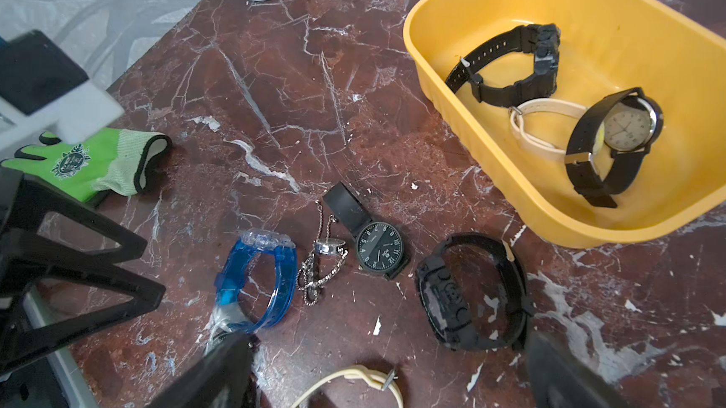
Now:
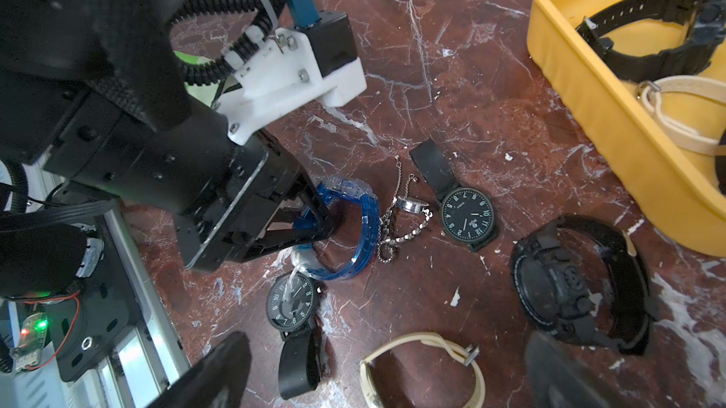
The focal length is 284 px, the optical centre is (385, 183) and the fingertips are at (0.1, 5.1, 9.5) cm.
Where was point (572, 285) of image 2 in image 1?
[453, 299]
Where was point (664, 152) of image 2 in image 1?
[509, 172]
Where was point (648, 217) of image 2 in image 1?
[526, 223]
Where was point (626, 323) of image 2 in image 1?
[514, 322]
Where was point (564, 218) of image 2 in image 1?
[451, 238]
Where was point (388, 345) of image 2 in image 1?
[313, 387]
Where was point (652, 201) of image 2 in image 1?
[522, 210]
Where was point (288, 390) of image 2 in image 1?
out of view
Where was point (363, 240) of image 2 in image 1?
[277, 289]
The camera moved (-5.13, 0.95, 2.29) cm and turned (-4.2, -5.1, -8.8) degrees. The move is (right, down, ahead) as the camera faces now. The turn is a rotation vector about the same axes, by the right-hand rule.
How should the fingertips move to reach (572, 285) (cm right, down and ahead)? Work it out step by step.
Match in image 1: (453, 299)
Lens distortion: small
Corrected for the turn = (453, 299) rotated by (4.2, 5.1, 8.8) degrees = (461, 289)
Parallax in x = 461 − 572 = -111 px
Pixels from centre = 461 − 385 = 76 px
Depth = (focal length × move right − pixels from centre × move ahead) / parallax = (284 × (-5.13) − 76 × 2.29) / (-111) = (-1456.92 − 174.04) / (-111) = -1630.96 / (-111) = 14.7 cm
Right of the camera ≈ 9.7 cm
Down from the camera ≈ 4.9 cm
From the fingertips = (right, down, depth) − fingertips = (9.7, 4.9, 14.7) − (0.1, 5.1, 9.5) = (9.6, -0.2, 5.2) cm
Would the fingertips close on that exact spot? no
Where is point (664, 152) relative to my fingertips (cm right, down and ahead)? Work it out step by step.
Match in image 1: (509, 172)
Lens distortion: small
Corrected for the turn = (509, 172) rotated by (4.2, 5.1, 8.8) degrees = (543, 172)
Parallax in x = 543 − 664 = -121 px
Pixels from centre = 543 − 385 = 158 px
Depth = (focal length × move right − pixels from centre × move ahead) / parallax = (284 × (-5.13) − 158 × 2.29) / (-121) = (-1456.92 − 361.82) / (-121) = -1818.74 / (-121) = 15.0 cm
Right of the camera ≈ 14.8 cm
Down from the camera ≈ -1.5 cm
From the fingertips = (right, down, depth) − fingertips = (14.8, -1.5, 15.0) − (0.1, 5.1, 9.5) = (14.7, -6.6, 5.5) cm
Would the fingertips close on that exact spot? no
